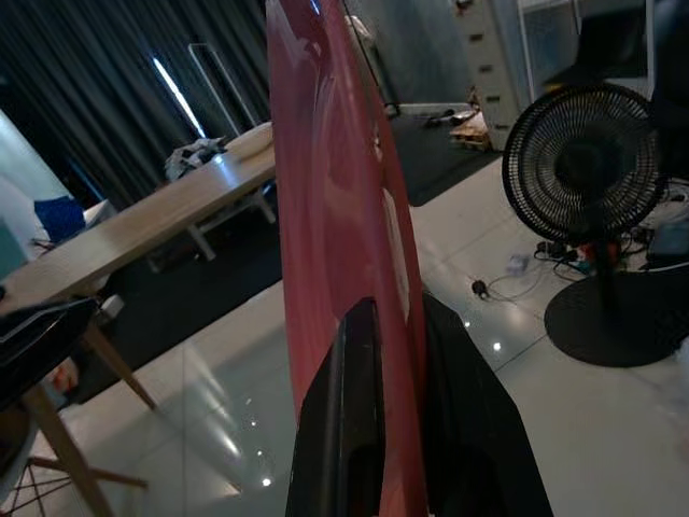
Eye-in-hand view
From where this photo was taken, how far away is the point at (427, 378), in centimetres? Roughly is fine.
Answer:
About 7 cm.
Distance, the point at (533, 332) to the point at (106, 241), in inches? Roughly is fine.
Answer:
About 44 in.
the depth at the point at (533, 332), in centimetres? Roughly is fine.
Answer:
About 113 cm.
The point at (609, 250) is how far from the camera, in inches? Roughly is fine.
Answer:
About 37 in.
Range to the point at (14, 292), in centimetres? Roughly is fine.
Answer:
About 105 cm.
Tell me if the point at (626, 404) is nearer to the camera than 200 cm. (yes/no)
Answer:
Yes.
